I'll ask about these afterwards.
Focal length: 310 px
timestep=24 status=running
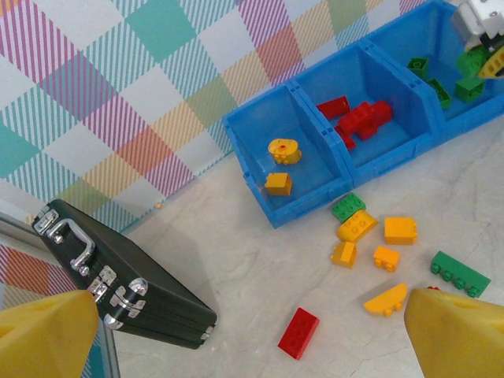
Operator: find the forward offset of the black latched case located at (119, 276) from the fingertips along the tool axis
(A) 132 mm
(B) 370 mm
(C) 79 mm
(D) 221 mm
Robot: D
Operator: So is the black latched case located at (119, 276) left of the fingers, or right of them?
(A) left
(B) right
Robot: A
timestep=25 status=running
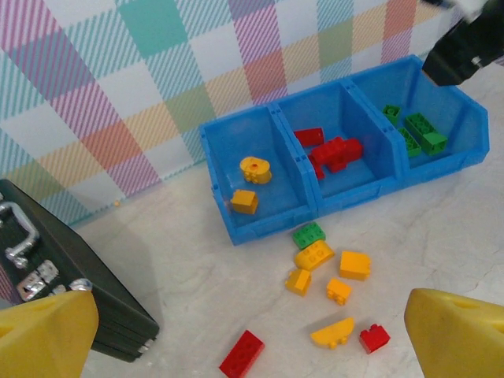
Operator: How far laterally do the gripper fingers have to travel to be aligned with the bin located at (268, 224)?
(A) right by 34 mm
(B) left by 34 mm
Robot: A
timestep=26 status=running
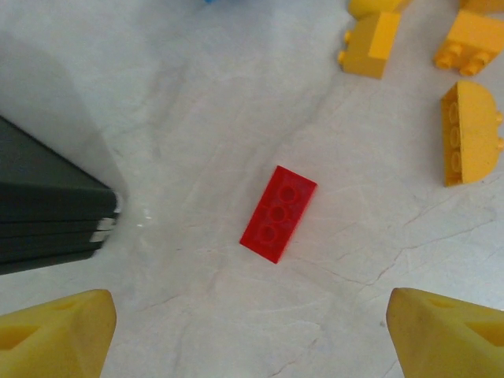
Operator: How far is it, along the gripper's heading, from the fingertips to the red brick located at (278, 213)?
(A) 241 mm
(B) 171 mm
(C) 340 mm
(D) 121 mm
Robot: D
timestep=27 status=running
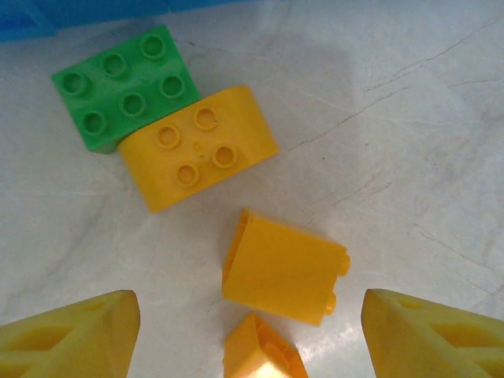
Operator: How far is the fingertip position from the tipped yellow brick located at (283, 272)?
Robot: 23 mm
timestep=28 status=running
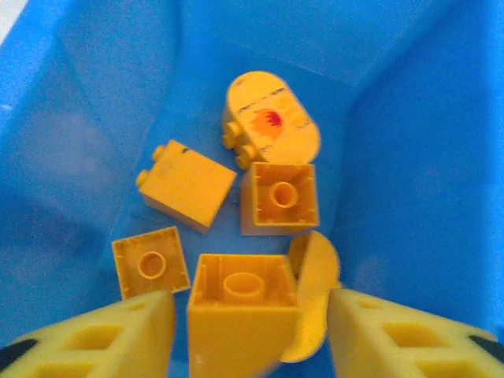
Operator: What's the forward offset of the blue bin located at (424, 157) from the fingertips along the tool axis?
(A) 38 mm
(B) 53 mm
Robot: B
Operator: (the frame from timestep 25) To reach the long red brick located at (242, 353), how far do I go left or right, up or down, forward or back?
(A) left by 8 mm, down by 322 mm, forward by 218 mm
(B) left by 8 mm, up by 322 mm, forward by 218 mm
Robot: A
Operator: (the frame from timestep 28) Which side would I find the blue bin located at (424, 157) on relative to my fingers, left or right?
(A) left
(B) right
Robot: B
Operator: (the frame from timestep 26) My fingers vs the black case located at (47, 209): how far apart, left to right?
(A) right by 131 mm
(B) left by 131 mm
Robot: B
